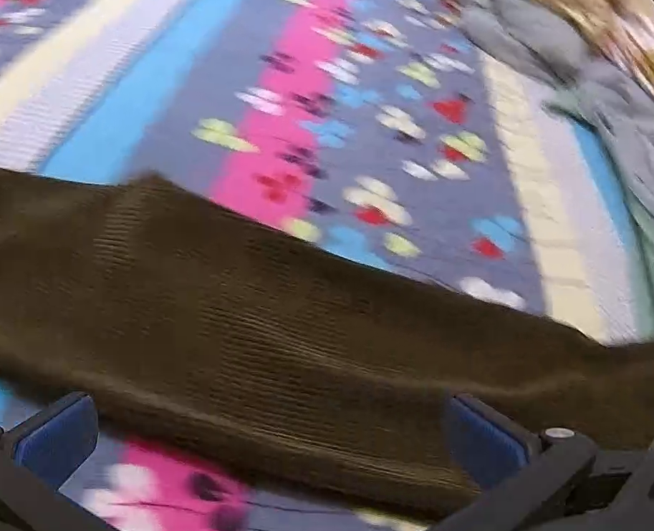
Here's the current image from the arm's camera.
Input: Work out how far pixel <602, 484> is from the camera's viewpoint.
[a] 6.7 inches
[b] 3.3 inches
Output: b
Input: Straight-line distance, pixel <258, 217> to pixel <114, 492>?
[a] 13.2 inches
[b] 6.1 inches
[c] 2.8 inches
[d] 28.8 inches
Output: a
Input: How far back from the lens is pixel <258, 217>?
[a] 50.0 inches
[b] 23.3 inches
[c] 34.2 inches
Output: b
Input: is pixel <321, 154> nearer to camera compared to pixel <192, 472>
[a] No
[b] Yes
Output: a
Input: From the camera's point of view, which is nearer: pixel <417, 59> or pixel <114, 492>?
[a] pixel <114, 492>
[b] pixel <417, 59>
Output: a
Input: Give me the direct distance from pixel <192, 472> to pixel <417, 59>.
[a] 34.2 inches
[b] 20.8 inches
Output: a
Input: Please determine how far apart pixel <647, 122> and pixel <602, 484> are.
[a] 69.9 inches
[b] 40.0 inches
Output: b
